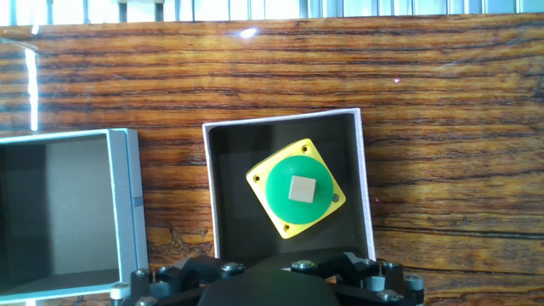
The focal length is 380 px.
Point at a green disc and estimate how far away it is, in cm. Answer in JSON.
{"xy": [297, 212], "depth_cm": 31.6}
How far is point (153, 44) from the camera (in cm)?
41.6
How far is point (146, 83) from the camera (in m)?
0.416
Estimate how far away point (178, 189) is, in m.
0.416
